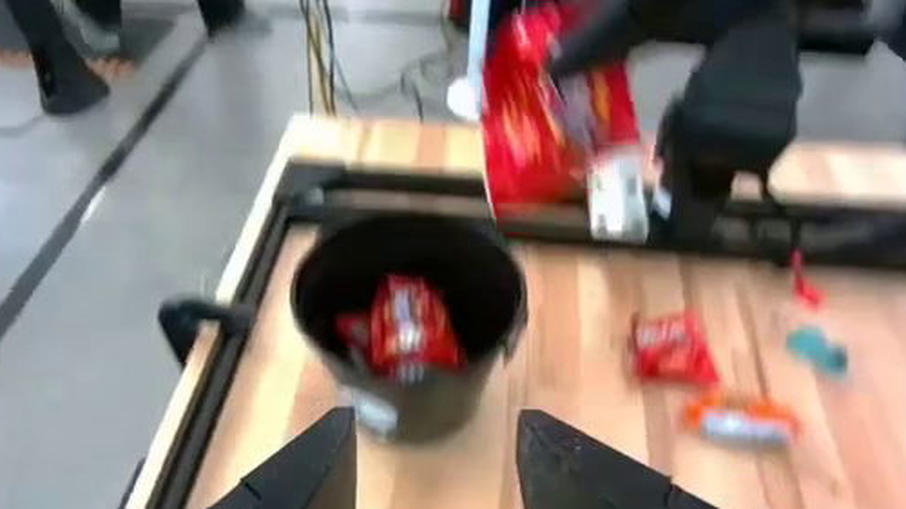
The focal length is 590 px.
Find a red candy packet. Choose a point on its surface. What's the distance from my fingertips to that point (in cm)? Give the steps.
Where the fingertips would meet: pixel (440, 434), depth ≈ 11.0 cm
Red candy packet: pixel (551, 125), depth ≈ 24.0 cm
Forward = object depth − fingertip depth = 24.0 − 11.0 = 13.0 cm
Right of the fingertips ≈ 5.8 cm
Down from the fingertips ≈ -10.3 cm
Straight-line distance = √(forward² + right² + down²) = √(13.0² + 5.8² + (-10.3)²) = 17.6 cm
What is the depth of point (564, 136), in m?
0.241
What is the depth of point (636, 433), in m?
0.425
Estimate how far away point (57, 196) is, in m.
1.933
